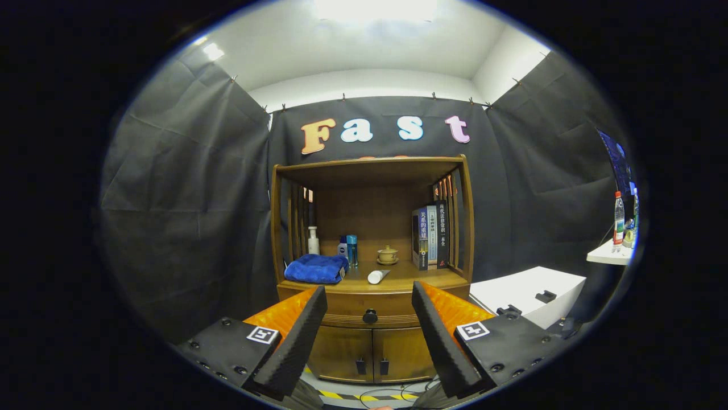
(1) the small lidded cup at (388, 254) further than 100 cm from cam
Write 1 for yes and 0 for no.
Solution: 0
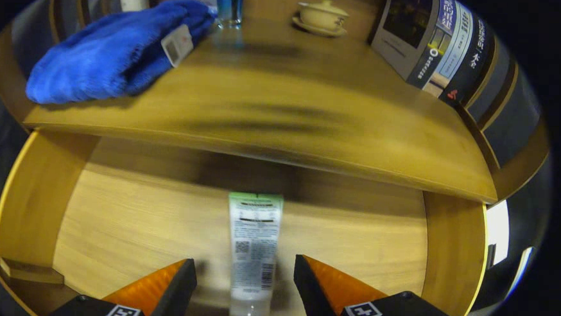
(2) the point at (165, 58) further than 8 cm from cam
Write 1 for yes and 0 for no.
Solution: 1
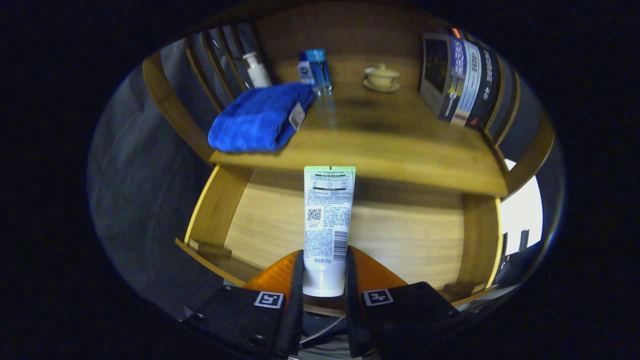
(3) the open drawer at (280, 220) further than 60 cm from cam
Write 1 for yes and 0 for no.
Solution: 0
